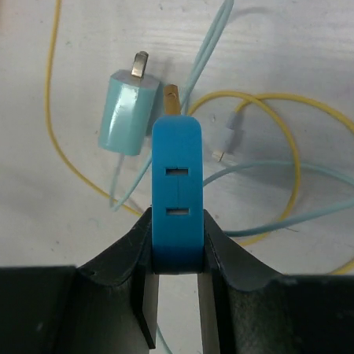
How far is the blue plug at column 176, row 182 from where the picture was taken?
That's 3.8 inches.

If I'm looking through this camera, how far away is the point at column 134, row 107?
It's roughly 7.1 inches from the lens.

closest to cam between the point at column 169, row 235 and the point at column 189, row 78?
Should be the point at column 169, row 235.

